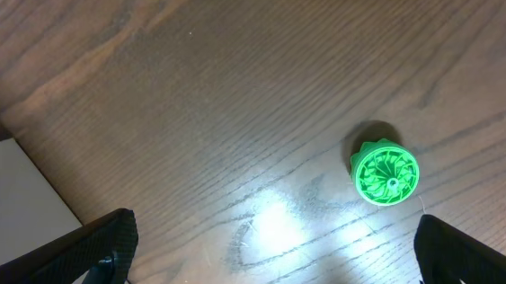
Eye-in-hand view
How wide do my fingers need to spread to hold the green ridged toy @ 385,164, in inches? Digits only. 2.1
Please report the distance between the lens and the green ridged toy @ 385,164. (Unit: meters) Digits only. 0.228
